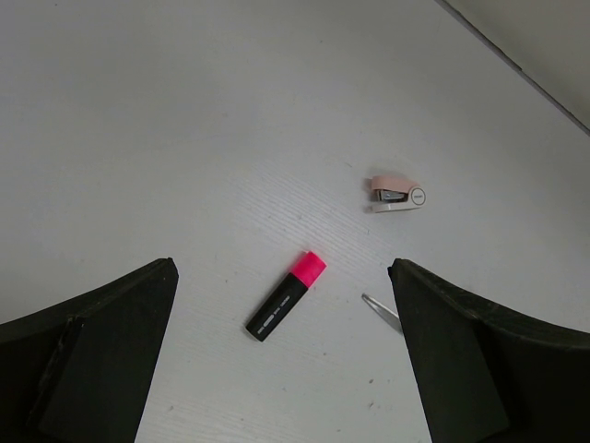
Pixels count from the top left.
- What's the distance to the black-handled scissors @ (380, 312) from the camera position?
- The camera is 426 mm from the black-handled scissors @ (380, 312).
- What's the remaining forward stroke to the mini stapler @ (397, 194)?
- 212 mm.
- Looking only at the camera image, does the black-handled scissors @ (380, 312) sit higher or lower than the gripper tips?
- The black-handled scissors @ (380, 312) is lower in the camera image.
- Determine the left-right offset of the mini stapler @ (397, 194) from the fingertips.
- It comes to 123 mm to the right.
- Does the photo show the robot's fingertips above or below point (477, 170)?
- The robot's fingertips appear below point (477, 170) in the photo.
